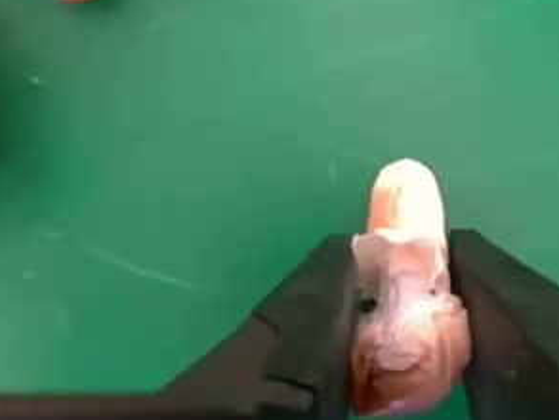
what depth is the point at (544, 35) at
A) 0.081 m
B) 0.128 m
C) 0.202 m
B

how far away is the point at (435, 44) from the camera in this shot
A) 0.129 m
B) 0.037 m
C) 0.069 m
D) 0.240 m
A

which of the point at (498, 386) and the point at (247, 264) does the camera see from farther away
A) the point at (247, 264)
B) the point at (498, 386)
A

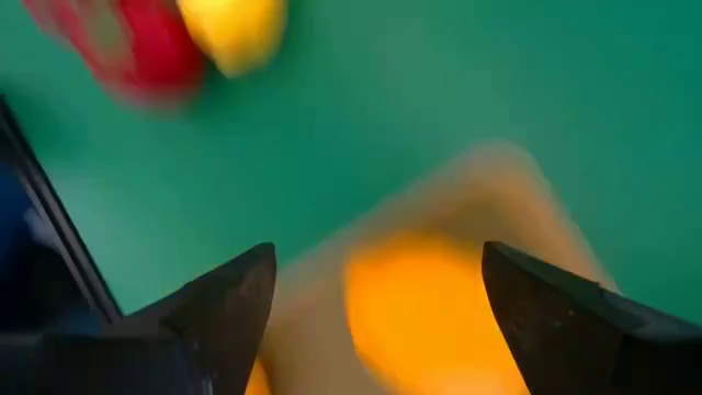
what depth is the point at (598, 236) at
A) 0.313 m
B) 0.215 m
B

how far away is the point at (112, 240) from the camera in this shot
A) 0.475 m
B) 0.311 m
B

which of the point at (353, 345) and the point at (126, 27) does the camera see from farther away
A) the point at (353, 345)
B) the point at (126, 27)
A

